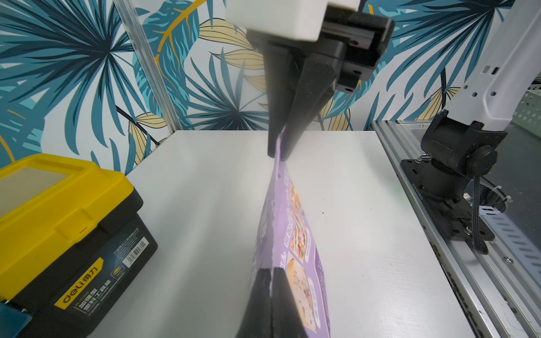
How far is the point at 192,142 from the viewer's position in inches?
25.60

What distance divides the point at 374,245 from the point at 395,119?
0.478m

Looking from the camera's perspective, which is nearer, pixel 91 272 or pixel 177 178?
pixel 91 272

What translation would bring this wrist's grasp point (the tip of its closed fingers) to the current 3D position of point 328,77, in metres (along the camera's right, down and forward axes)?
(0.039, -0.107, 0.032)

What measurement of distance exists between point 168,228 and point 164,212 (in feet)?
0.158

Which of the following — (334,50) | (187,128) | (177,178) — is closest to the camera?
(334,50)

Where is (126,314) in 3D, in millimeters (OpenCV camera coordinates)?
(-209, 199, 273)

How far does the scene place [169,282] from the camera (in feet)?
0.991

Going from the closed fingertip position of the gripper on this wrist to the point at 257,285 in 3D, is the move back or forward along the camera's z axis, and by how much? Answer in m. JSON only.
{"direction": "back", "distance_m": 0.017}

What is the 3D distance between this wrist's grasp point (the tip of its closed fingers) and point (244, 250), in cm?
25.5

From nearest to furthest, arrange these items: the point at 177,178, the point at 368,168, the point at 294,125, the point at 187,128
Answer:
the point at 294,125 < the point at 368,168 < the point at 177,178 < the point at 187,128

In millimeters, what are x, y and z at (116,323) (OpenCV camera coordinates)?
(-217, 205, 266)

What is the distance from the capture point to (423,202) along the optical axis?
14.50 inches

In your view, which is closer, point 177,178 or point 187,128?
point 177,178

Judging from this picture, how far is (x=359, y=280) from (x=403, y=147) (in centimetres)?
39.0

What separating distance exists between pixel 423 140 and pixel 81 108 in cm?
75.3

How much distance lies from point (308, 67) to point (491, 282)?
1.237ft

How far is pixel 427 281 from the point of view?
27.1 cm

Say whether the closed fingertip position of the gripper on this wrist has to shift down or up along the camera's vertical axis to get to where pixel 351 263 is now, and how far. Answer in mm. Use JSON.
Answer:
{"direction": "down", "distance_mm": 91}

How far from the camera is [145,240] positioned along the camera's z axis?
0.317 meters

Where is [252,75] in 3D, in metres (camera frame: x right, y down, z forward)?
(-0.055, -0.280, 0.611)

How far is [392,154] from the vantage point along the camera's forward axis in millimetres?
495

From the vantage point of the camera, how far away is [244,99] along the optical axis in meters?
0.663

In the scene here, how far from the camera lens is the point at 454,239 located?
307mm

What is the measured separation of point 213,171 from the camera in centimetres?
51.6

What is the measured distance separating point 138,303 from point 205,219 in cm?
15.5

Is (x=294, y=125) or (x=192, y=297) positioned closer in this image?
(x=294, y=125)
